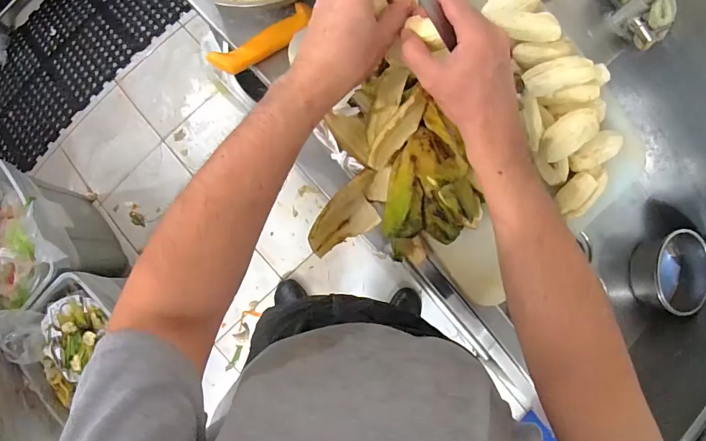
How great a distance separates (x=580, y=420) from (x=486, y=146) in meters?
0.220

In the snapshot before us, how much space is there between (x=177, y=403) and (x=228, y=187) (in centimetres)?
14.8

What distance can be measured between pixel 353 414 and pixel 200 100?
1257 millimetres

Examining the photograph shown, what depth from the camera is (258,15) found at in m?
0.513

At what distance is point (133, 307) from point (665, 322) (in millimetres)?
956

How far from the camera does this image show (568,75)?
0.428 m

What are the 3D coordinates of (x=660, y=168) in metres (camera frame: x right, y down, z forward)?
(0.629, -0.123, 0.739)

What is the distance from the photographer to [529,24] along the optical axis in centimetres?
43.4

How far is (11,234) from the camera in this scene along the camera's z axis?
801 mm

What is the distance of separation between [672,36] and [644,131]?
9.64 inches

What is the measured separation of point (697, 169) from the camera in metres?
0.656

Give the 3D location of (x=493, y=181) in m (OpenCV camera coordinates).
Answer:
(0.111, -0.032, 0.336)

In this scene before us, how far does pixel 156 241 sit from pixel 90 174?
1.203 metres

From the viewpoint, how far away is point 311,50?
32.2 centimetres

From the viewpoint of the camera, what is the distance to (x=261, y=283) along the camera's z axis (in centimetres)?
127.2

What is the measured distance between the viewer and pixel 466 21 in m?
0.307

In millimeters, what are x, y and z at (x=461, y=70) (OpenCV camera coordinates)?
(83, -117, 320)

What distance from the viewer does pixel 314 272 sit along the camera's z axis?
1.263 metres
